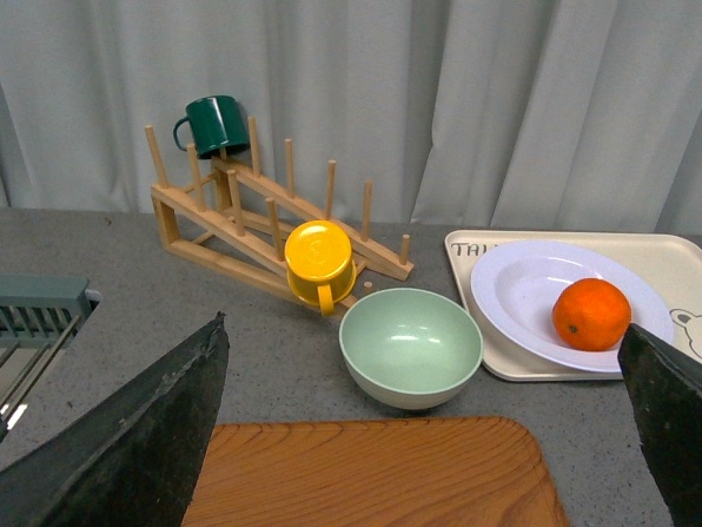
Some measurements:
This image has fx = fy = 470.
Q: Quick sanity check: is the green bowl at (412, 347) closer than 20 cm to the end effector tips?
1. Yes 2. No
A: 2
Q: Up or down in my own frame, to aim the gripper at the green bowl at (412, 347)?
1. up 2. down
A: 2
